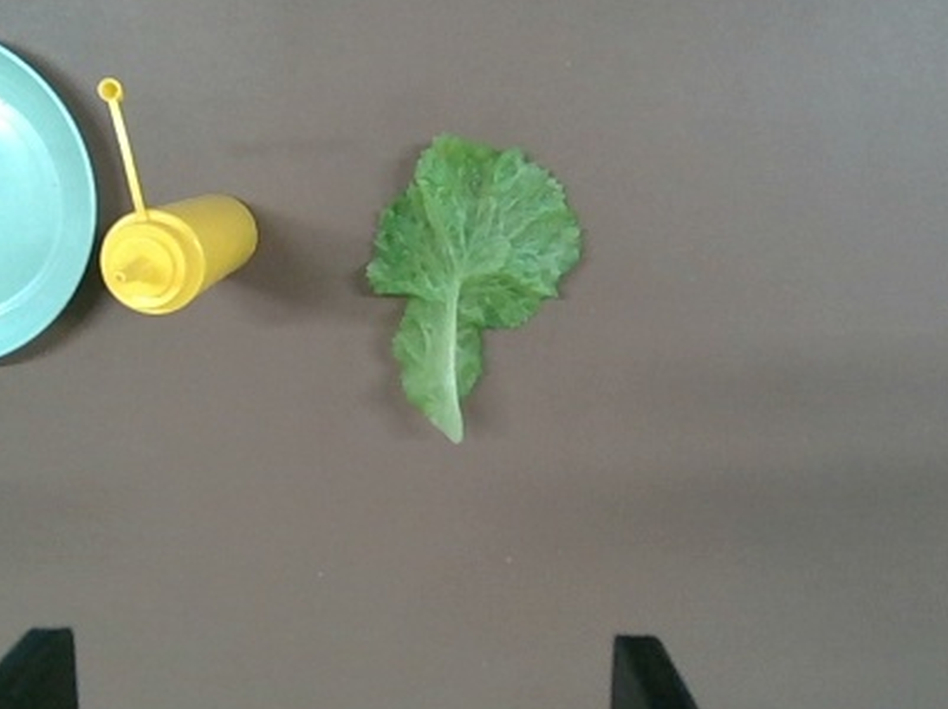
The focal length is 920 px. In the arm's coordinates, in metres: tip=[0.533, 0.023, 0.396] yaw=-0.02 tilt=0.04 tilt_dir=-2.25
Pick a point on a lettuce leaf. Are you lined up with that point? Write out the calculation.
Lettuce leaf: pixel (462, 261)
Where the gripper would land: (404, 328)
Error right in the image ≈ 0.034 m
Error up in the image ≈ 0.040 m
Image right, in the arm's axes = (cos(yaw), sin(yaw)) = (cos(-0.02), sin(-0.02)) = (1.000, -0.020)
Image up, in the arm's axes = (-sin(yaw), cos(yaw)) = (0.020, 1.000)
Move = error right × image right + error up × image up = 0.034 × (1.000, -0.020) + 0.040 × (0.020, 1.000) = (0.035, 0.039) m
New position = tip + move = (0.533, 0.023) + (0.035, 0.039) = (0.568, 0.062) m
Length of the move = √(0.035² + 0.039²) = 0.052 m
Lined up (within 0.02 m)? 0.052 ≥ 0.02, so no
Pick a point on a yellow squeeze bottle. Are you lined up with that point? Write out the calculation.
Yellow squeeze bottle: pixel (176, 249)
Where the gripper would land: (404, 328)
Error right in the image ≈ -0.096 m
Error up in the image ≈ 0.056 m
Image right, in the arm's axes = (cos(yaw), sin(yaw)) = (cos(-0.02), sin(-0.02)) = (1.000, -0.020)
Image up, in the arm's axes = (-sin(yaw), cos(yaw)) = (0.020, 1.000)
Move = error right × image right + error up × image up = -0.096 × (1.000, -0.020) + 0.056 × (0.020, 1.000) = (-0.095, 0.058) m
New position = tip + move = (0.533, 0.023) + (-0.095, 0.058) = (0.438, 0.081) m
Length of the move = √((-0.095)² + 0.058²) = 0.111 m
Lined up (within 0.02 m)? 0.111 ≥ 0.02, so no
